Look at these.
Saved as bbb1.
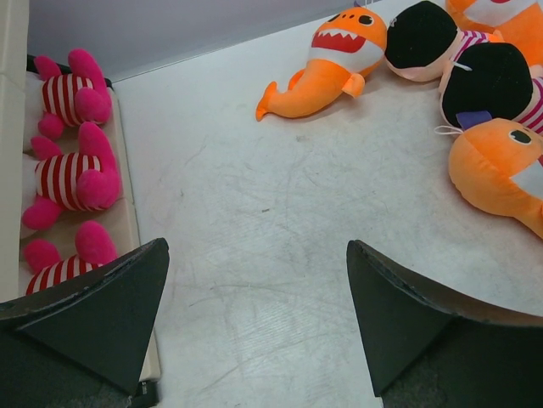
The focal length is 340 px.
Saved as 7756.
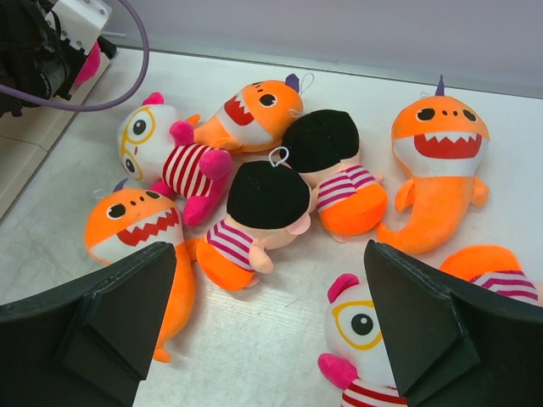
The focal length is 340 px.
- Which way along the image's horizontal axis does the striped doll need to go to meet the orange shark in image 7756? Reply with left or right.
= right
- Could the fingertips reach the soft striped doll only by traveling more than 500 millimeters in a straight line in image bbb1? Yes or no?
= no
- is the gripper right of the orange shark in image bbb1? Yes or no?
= no
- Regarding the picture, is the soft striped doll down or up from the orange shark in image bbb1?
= down
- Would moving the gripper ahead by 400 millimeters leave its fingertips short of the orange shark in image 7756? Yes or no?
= no
